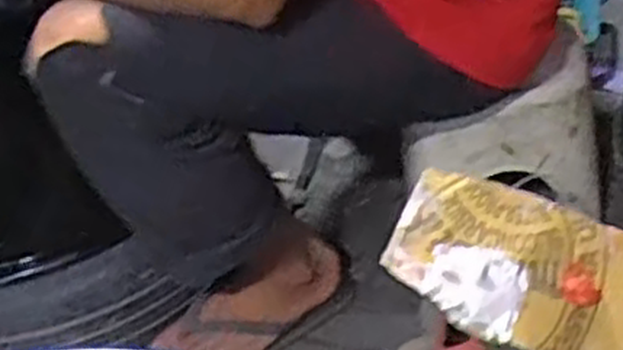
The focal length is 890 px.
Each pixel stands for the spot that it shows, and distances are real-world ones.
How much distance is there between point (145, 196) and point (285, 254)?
0.224 meters

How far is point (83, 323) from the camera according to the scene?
97.2cm

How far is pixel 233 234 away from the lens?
0.845 m

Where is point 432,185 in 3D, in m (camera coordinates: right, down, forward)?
(0.049, 0.004, 0.359)

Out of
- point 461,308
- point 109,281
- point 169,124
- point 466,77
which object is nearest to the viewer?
point 461,308

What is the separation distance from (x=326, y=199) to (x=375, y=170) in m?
0.104

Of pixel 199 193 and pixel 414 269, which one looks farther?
pixel 199 193

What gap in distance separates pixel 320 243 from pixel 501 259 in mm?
690

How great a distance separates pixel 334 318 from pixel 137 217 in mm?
313

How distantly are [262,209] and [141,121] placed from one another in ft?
0.542

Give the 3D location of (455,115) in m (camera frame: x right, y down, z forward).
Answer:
(0.151, -0.063, 0.932)

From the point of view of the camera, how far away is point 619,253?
1.142ft

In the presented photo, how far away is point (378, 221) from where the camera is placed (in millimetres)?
1220

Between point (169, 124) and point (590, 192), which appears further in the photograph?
point (590, 192)

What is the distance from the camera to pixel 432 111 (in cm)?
93.5

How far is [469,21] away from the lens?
2.718 ft

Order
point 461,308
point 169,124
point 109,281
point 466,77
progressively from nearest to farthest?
point 461,308, point 169,124, point 466,77, point 109,281

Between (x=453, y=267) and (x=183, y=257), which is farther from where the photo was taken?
(x=183, y=257)

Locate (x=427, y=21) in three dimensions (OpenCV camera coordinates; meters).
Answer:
(0.105, -0.139, 0.805)

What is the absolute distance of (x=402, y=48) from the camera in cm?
83.2

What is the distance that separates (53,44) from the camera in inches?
28.57

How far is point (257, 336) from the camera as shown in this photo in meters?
0.997

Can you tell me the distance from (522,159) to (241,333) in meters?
0.369
